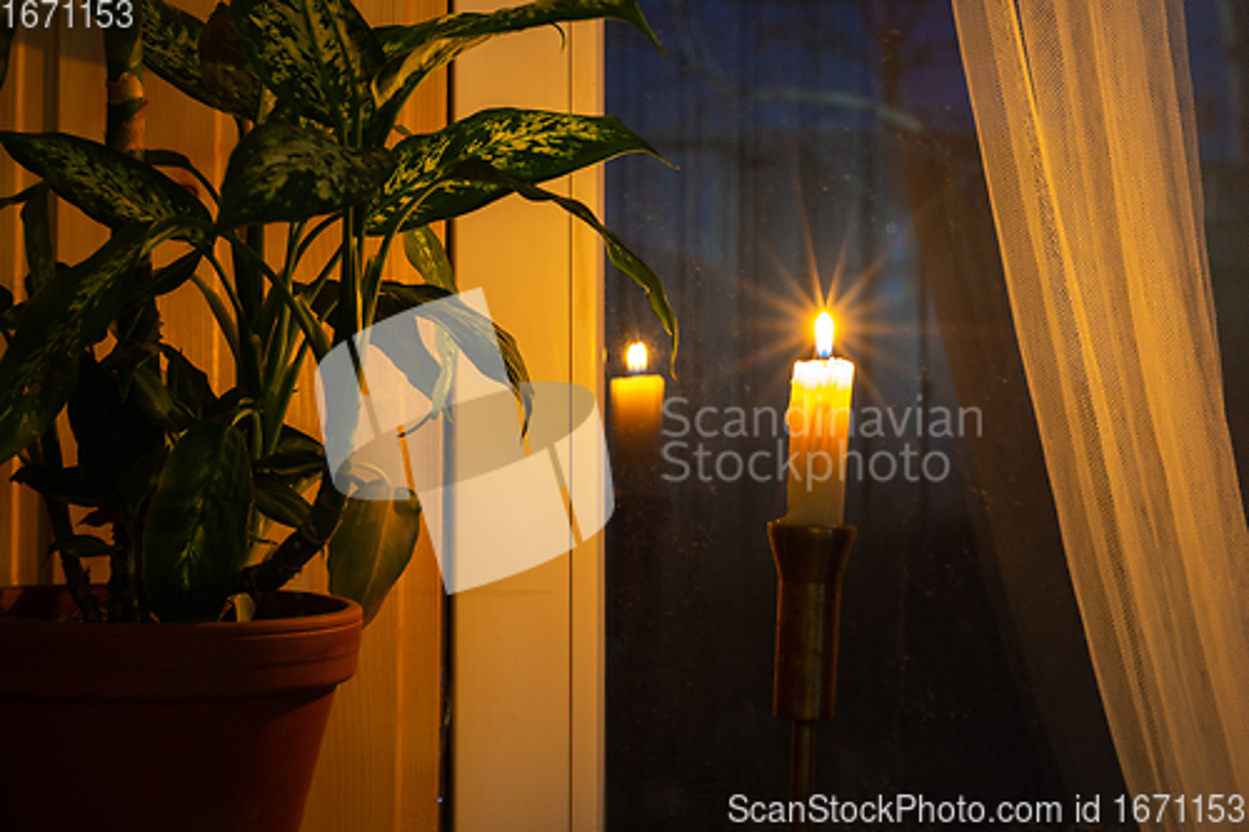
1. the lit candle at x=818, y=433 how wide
around 0.8 inches
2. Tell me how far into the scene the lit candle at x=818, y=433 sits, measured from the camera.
around 16.7 inches
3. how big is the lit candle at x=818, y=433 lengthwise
around 2.9 inches
